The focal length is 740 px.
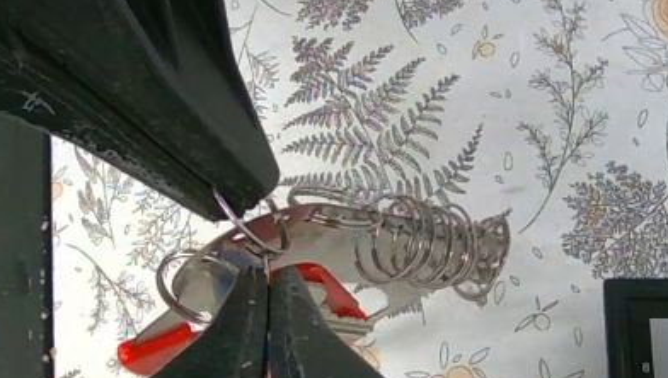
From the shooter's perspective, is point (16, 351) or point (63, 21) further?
point (16, 351)

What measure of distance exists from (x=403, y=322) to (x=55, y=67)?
240 mm

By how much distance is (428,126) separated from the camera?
0.354 meters

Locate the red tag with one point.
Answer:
(159,346)

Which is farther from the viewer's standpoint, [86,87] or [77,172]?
[77,172]

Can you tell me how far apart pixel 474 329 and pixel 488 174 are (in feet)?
0.230

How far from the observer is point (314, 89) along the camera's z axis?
0.376 metres

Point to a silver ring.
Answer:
(201, 283)

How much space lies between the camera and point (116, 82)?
0.115 metres

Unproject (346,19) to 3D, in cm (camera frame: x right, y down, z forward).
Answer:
(0.6, -8.8, 38.5)

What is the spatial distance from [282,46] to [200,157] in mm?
266

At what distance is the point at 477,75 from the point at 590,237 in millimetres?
92

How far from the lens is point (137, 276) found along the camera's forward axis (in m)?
0.365

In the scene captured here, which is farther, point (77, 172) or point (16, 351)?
point (77, 172)

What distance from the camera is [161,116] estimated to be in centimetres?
12.3

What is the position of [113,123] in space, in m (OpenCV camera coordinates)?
(-0.037, -0.011, 0.122)

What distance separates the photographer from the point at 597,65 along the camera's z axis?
344 mm

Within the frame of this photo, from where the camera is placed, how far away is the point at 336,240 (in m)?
0.169

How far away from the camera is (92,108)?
11.8cm
